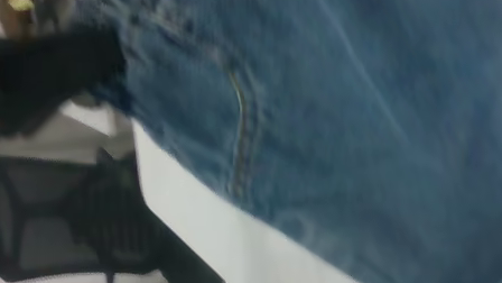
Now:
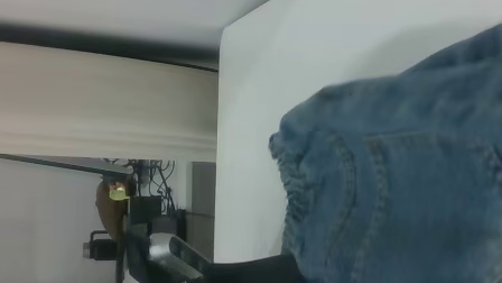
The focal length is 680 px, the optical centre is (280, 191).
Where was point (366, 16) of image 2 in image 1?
out of view
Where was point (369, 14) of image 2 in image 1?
out of view
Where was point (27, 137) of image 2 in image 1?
out of view
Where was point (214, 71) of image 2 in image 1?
out of view
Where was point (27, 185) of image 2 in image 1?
out of view
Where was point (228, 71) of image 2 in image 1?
out of view
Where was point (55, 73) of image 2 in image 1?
out of view
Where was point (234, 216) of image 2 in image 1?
out of view
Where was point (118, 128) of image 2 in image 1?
out of view
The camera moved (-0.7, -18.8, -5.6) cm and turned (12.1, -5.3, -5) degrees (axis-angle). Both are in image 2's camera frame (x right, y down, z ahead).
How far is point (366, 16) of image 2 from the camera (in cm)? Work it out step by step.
Match in image 1: out of view, so can't triangulate
Estimated depth ≈ 52.3 cm
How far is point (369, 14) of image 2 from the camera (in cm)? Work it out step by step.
Match in image 1: out of view, so can't triangulate
Estimated depth ≈ 51.9 cm
